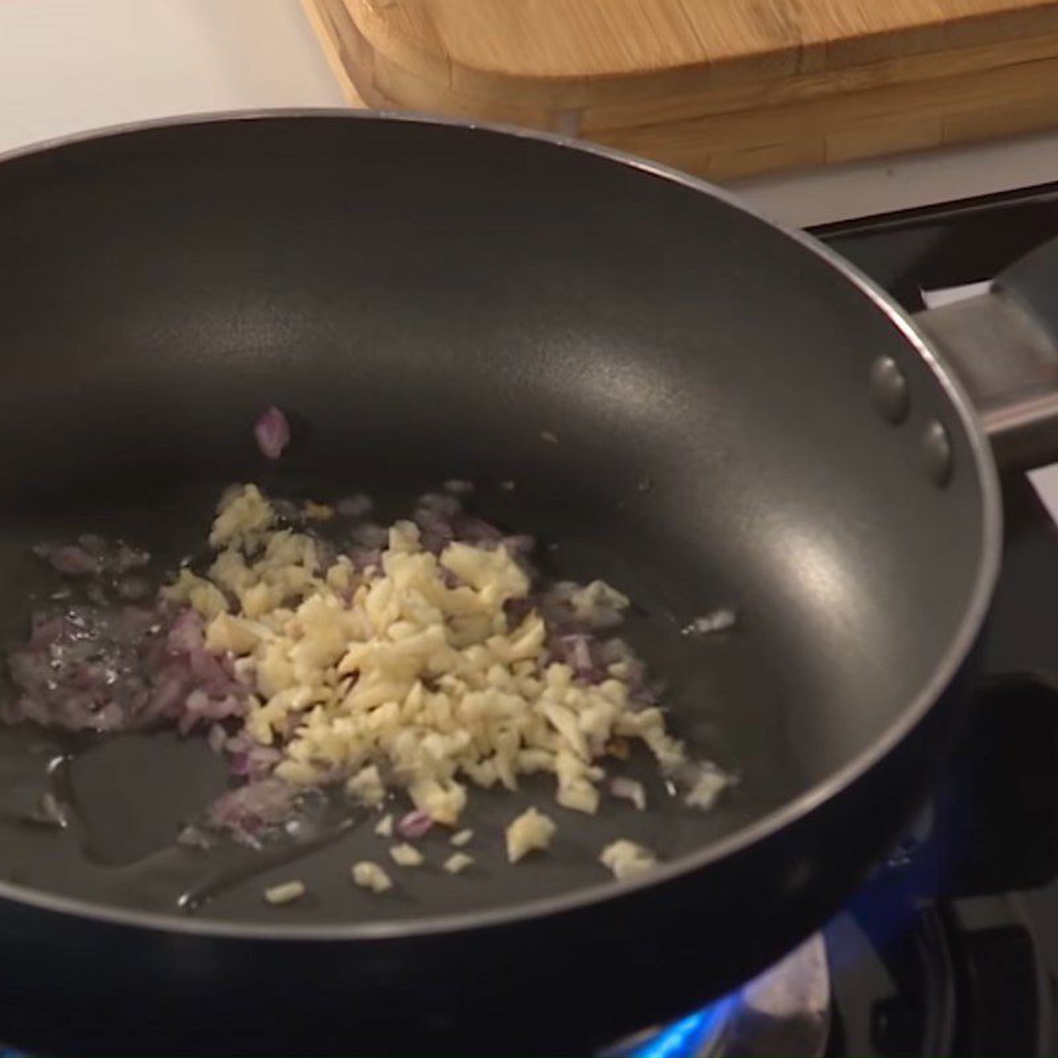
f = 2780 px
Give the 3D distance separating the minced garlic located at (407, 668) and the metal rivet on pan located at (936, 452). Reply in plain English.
Straight line: 4.3 inches.
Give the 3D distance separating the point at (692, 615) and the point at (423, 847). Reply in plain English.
Straight line: 3.3 inches.
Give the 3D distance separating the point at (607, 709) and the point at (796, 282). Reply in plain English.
Straight line: 3.7 inches.
